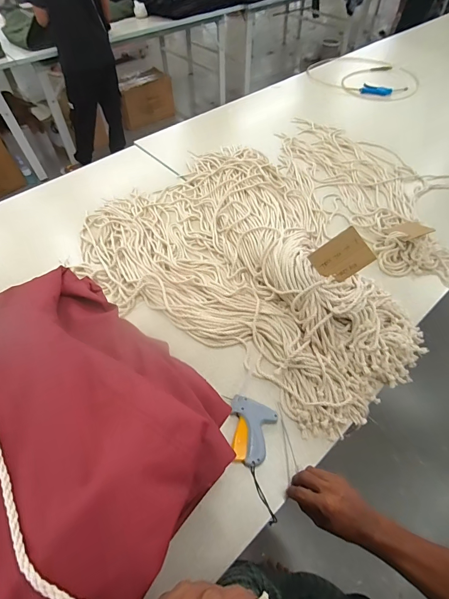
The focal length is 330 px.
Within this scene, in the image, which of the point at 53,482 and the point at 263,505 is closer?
the point at 53,482

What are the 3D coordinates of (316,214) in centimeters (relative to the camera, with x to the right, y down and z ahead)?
(28.6, -26.3, 100.9)

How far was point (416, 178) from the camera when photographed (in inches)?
44.00

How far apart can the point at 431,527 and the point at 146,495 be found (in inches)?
57.10

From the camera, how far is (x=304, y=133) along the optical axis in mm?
1289

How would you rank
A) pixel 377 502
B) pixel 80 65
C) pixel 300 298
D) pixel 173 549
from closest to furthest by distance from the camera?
pixel 173 549, pixel 300 298, pixel 377 502, pixel 80 65

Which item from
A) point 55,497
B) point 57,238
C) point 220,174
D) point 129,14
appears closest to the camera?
point 55,497

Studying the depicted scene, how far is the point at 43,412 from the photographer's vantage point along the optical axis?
33.8 centimetres

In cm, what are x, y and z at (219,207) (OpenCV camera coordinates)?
(-1.2, -27.4, 97.8)

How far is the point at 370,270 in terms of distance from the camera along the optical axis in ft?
2.848

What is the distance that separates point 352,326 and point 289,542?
3.073ft

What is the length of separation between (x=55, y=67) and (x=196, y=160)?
145.3cm

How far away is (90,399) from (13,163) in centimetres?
247.7

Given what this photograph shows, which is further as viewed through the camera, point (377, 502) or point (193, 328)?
point (377, 502)

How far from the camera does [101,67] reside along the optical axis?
1.923 meters

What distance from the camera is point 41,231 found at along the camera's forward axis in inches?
60.44

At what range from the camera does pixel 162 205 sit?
1032 mm

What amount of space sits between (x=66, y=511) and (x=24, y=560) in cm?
4.0

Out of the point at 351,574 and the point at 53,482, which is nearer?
the point at 53,482

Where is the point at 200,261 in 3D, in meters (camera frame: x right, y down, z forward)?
(-0.064, -0.106, 0.898)

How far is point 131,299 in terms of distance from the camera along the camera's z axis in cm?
82.0

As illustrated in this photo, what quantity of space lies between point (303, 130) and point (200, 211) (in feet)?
2.079

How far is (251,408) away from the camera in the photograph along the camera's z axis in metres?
0.649
